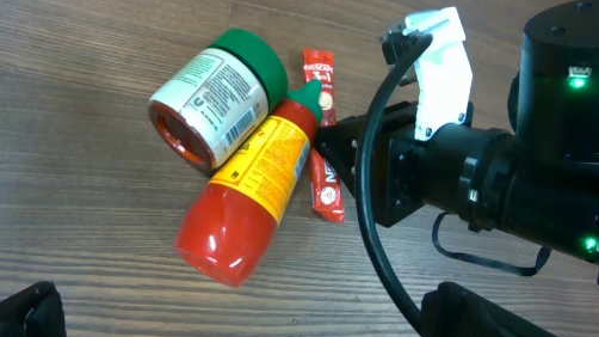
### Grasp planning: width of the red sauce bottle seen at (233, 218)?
That'd be about 1.9 in.

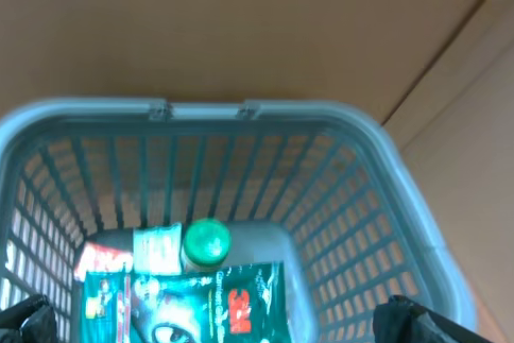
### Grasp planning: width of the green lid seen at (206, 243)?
That'd be about 2.4 in.

